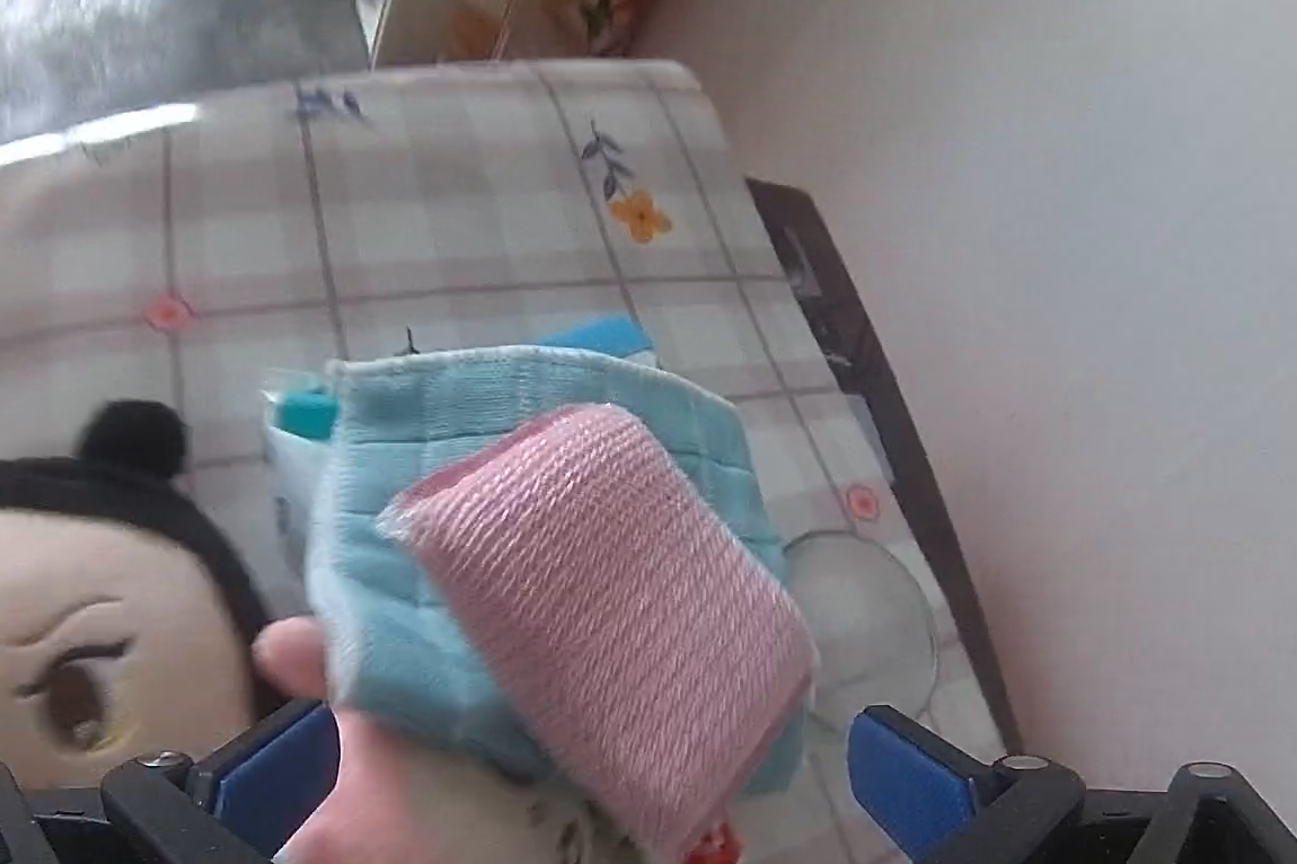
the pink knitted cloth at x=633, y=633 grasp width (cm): 10
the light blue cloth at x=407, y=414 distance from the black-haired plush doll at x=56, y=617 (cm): 12
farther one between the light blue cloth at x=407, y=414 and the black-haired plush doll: light blue cloth
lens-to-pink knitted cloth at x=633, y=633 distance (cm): 19
